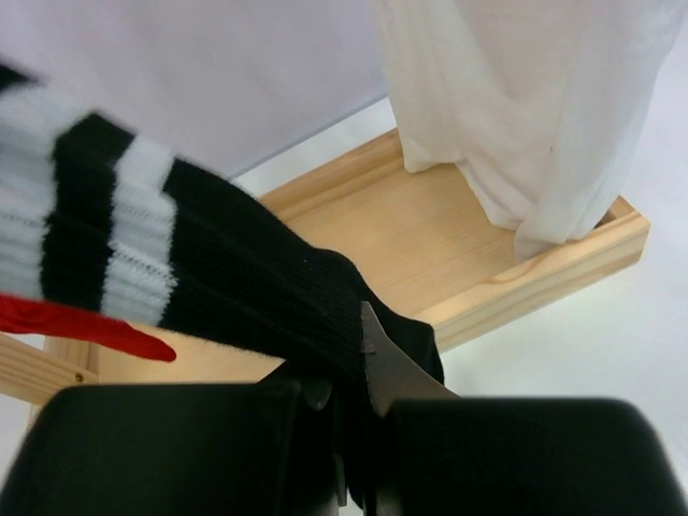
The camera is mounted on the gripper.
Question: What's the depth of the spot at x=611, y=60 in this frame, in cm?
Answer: 18.3

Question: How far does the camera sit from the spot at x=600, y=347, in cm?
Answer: 31.5

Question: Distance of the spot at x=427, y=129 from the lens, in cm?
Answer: 40.6

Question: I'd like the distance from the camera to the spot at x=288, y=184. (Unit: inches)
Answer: 18.5

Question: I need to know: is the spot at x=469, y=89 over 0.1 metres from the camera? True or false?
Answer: true

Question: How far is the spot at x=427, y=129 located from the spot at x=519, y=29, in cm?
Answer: 16.0

